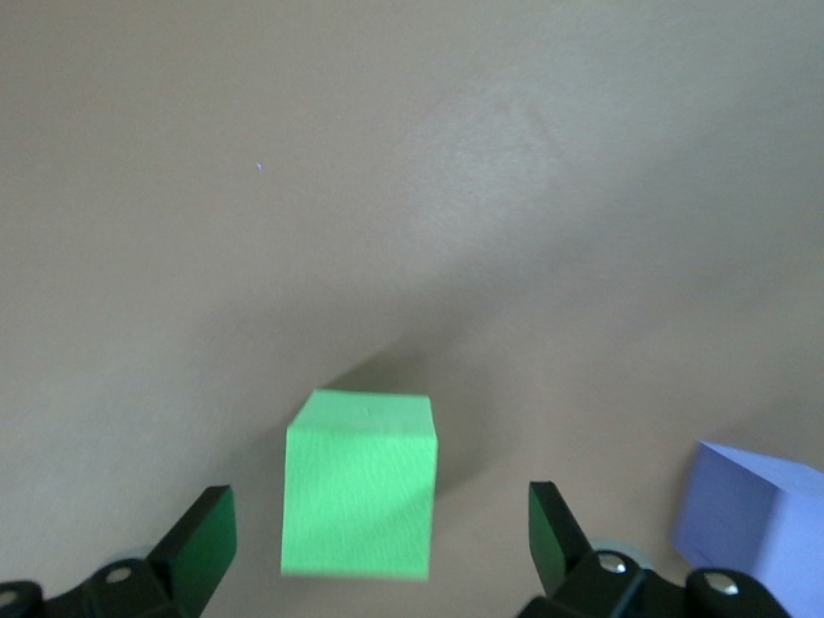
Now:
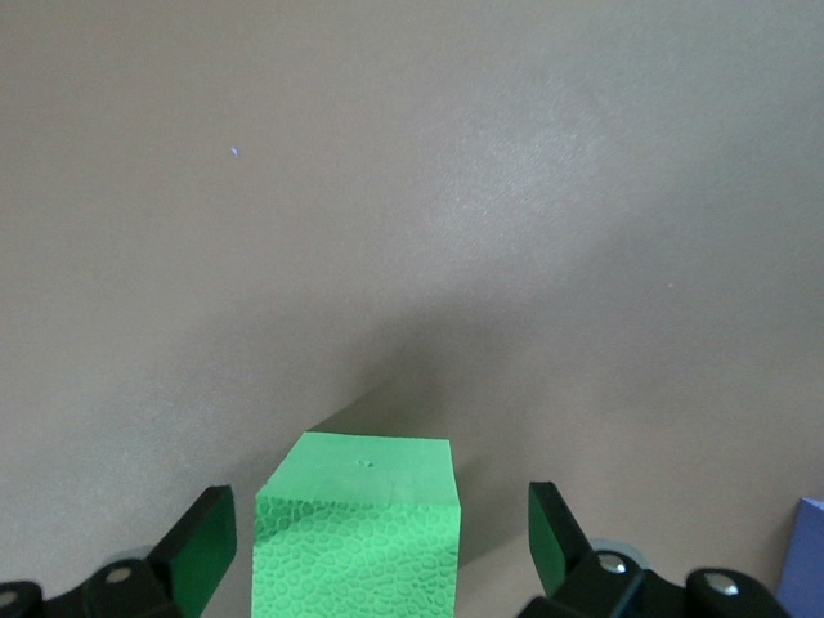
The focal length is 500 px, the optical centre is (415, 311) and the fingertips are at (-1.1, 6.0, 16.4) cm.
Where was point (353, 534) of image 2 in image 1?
[358, 462]
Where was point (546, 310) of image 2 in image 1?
[506, 295]
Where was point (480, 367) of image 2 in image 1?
[454, 340]
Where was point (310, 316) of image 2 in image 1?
[319, 299]
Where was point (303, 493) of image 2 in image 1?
[321, 430]
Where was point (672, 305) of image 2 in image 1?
[604, 292]
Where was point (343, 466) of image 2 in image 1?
[348, 413]
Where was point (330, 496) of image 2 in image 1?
[341, 432]
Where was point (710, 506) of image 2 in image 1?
[630, 449]
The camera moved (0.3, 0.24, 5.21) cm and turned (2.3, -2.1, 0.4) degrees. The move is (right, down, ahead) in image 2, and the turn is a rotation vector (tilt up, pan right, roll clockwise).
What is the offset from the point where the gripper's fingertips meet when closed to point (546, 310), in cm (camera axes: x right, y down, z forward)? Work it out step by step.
Same point in image 1: (506, 295)
Lens distortion: small
With the camera's turn undone = (506, 295) rotated by (-2.3, 2.1, -0.4) degrees = (525, 314)
Shift in x = 525 - 546 = -21 px
Pixels from centre = 525 - 415 = 110 px
Depth = (focal length × move right - pixels from centre × move ahead) / shift = (500 × 0.3 - 110 × 5.21) / (-21) = (150 - 573.1) / (-21) = -423.1 / (-21) = 20.1 cm
Right of the camera = (x - centre x) × depth / focal length = (546 - 415) × 20.1 / 500 = 5.3 cm
Down from the camera = (y - centre y) × depth / focal length = (310 - 311) × 20.1 / 500 = 0.0 cm
Offset = (right, down, depth) - fingertips = (5.3, 0.0, 20.1) - (-1.1, 6.0, 16.4) = (6.4, -6.0, 3.7) cm
Between the fingers? no
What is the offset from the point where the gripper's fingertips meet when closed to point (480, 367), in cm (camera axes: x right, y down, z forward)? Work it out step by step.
Same point in image 1: (454, 340)
Lens distortion: small
With the camera's turn undone = (454, 340) rotated by (-2.3, 2.1, -0.4) degrees = (473, 360)
Shift in x = 473 - 480 = -7 px, too small to triangulate
Estimated depth ≈ 20.0 cm
Right of the camera = (x - centre x) × depth / focal length = (480 - 415) × 20.0 / 500 = 2.6 cm
Down from the camera = (y - centre y) × depth / focal length = (367 - 311) × 20.0 / 500 = 2.2 cm
Offset = (right, down, depth) - fingertips = (2.6, 2.2, 20.0) - (-1.1, 6.0, 16.4) = (3.7, -3.8, 3.6) cm
Between the fingers? no
